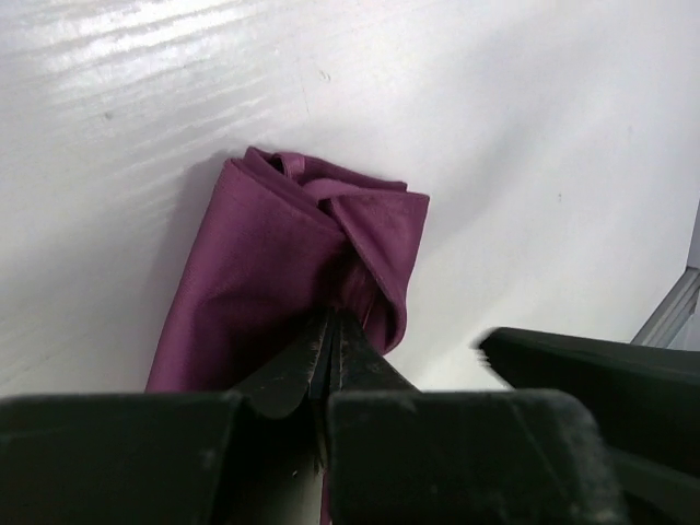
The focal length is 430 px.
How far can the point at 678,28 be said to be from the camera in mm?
288

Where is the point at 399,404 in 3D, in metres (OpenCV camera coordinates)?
(0.004, 0.010, 0.033)

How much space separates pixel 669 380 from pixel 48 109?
148 millimetres

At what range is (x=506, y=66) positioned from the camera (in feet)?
0.60

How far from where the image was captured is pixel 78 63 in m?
0.09

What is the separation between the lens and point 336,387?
80 millimetres

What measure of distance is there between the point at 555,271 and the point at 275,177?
22.3 cm

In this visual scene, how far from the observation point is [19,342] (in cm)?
10.0

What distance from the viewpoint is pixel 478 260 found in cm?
21.4

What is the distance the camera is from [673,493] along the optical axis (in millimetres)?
73

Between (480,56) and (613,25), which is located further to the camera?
(613,25)

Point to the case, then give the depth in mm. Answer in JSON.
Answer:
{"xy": [288, 263], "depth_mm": 120}

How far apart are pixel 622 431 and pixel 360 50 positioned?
13.2 cm

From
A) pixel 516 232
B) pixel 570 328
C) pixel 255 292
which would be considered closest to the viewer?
pixel 255 292

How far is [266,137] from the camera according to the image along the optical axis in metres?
0.12

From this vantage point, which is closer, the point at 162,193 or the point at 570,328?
the point at 162,193

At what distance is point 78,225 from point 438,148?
12.8cm

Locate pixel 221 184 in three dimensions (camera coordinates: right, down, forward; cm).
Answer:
(-3.2, -2.1, 10.5)
